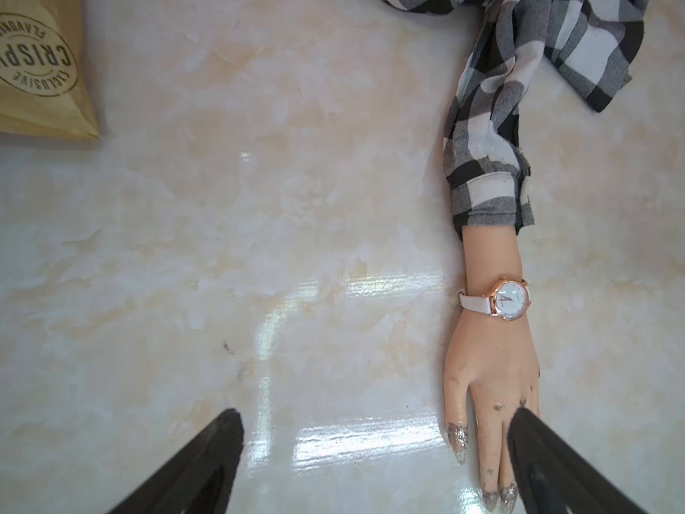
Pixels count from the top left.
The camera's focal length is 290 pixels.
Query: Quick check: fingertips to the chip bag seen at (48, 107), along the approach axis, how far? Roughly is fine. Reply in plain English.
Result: Along where the gripper points, the separation between its tips and the chip bag is 17 cm.
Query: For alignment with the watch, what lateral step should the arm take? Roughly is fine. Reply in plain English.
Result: Seen from the wrist camera, the watch is offset from the fingertips by 10 cm right.
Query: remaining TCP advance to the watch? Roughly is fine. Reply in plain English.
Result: The watch lies ahead of the gripper tips, along the gripper axis, by 12 cm.
